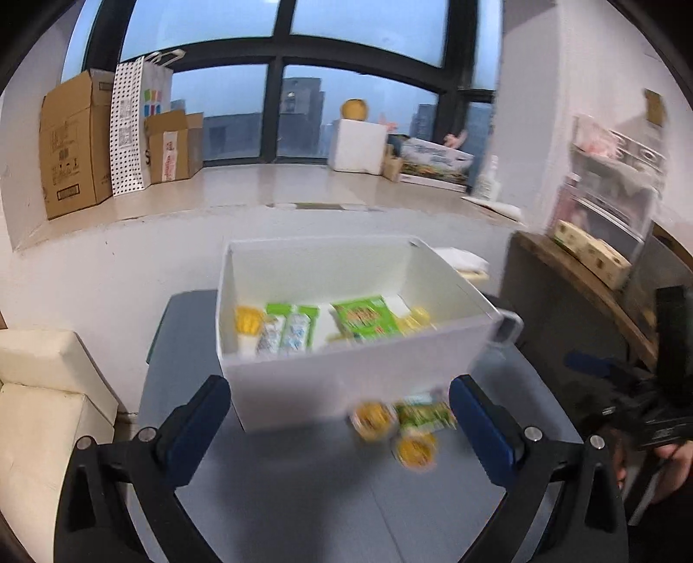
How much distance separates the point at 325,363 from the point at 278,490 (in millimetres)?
136

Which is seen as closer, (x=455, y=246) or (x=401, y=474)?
(x=401, y=474)

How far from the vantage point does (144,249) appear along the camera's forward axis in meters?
0.40

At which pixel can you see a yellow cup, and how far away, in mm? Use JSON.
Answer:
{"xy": [248, 321], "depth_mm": 346}

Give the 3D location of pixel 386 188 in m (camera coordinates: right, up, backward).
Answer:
(0.121, 0.304, -0.674)

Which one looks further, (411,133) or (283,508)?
(411,133)

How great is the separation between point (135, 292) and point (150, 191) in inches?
11.02

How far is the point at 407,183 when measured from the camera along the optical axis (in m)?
0.79

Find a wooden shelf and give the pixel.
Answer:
(585, 277)

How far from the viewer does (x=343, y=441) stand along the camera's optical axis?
0.25 metres

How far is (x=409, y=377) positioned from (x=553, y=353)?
126.9 centimetres

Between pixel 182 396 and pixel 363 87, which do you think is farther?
pixel 363 87

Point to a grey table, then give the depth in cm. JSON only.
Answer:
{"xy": [303, 490], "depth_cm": 20.1}

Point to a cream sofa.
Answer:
[39,390]

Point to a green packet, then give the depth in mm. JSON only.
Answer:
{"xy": [427, 416], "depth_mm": 248}

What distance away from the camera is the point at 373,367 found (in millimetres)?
226

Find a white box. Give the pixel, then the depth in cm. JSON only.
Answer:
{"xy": [329, 381], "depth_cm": 22.0}

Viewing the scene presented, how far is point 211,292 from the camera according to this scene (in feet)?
1.40

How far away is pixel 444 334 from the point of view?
0.23 meters

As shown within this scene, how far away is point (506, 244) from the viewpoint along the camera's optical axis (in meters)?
0.66

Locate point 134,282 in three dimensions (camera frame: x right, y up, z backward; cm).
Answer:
(-42.4, 3.6, -42.5)

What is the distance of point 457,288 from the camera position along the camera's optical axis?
0.33 meters

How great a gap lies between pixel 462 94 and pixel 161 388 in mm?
1325
